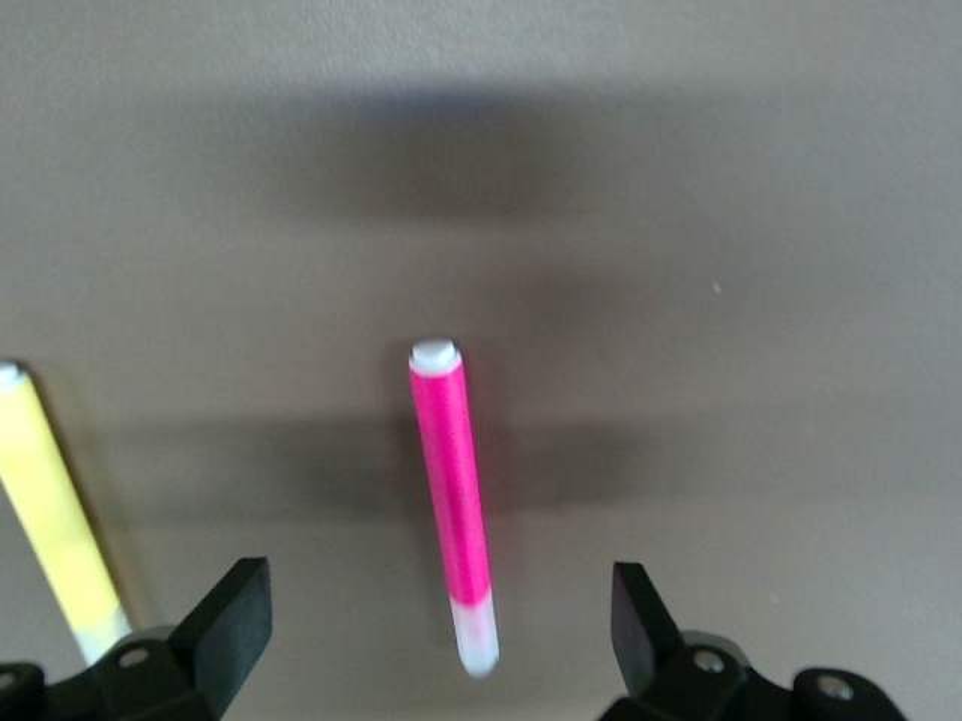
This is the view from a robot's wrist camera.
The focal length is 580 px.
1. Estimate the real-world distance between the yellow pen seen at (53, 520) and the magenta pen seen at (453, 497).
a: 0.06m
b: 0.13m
b
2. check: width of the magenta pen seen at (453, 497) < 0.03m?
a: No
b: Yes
b
